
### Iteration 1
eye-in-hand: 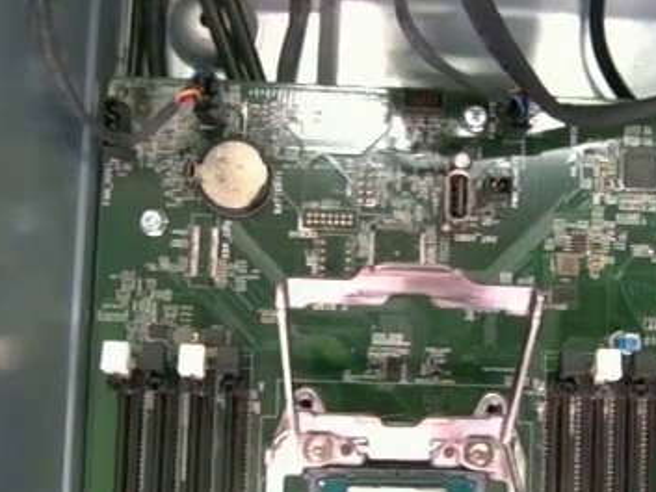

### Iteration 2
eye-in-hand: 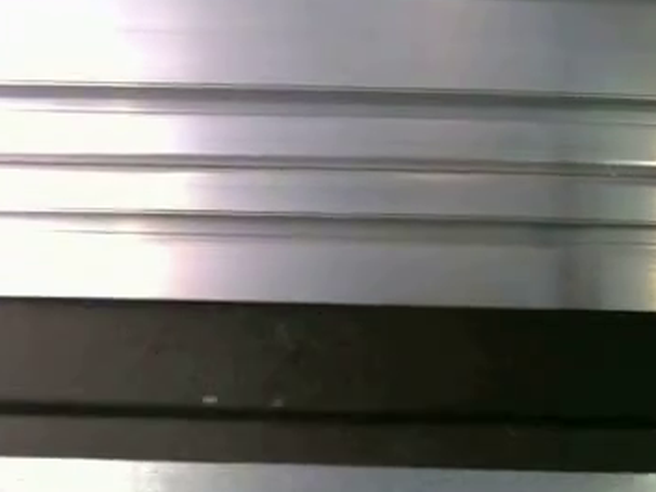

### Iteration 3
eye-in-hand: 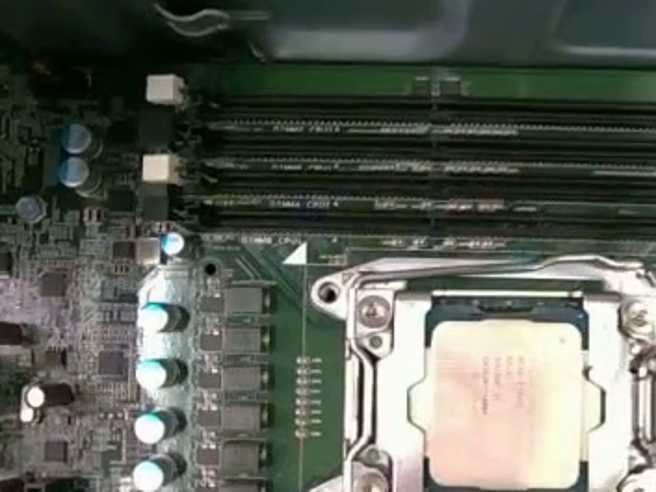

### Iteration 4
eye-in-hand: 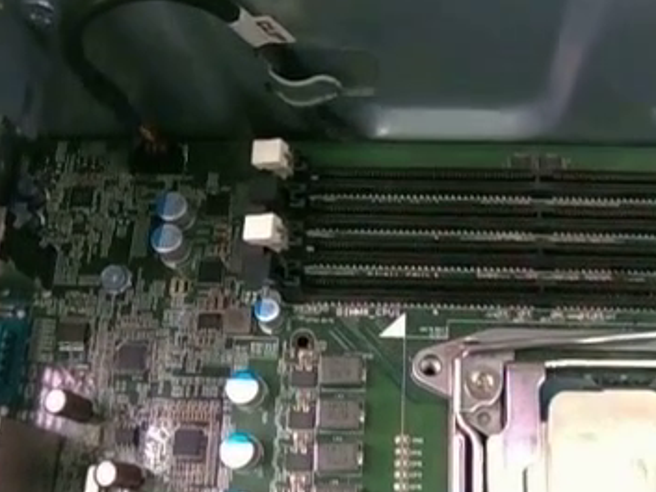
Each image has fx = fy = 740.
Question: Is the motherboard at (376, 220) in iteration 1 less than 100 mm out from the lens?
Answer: no

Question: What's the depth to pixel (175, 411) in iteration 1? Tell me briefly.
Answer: Roughly 213 mm from the viewpoint.

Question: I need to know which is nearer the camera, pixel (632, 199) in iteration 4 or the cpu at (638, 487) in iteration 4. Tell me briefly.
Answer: That would be the cpu at (638, 487) in iteration 4.

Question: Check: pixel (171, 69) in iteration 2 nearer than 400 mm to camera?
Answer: yes

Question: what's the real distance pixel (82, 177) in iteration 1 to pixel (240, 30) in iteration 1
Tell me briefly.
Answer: About 68 mm.

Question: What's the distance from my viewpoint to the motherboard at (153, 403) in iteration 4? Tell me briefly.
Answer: 184 mm or so.

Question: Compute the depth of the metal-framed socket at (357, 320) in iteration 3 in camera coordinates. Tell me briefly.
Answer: Somewhere near 192 mm.

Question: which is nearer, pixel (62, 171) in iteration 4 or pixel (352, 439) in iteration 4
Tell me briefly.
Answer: Pixel (352, 439) in iteration 4 is nearer the lens.

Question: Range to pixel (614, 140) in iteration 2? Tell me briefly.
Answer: Its depth is about 230 mm.

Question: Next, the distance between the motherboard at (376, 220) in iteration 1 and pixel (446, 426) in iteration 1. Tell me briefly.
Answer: They're about 64 mm apart.

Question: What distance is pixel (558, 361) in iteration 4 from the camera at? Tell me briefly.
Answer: 171 mm from the camera.

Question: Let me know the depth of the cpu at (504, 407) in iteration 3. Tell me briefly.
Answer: Estimated at 182 mm.

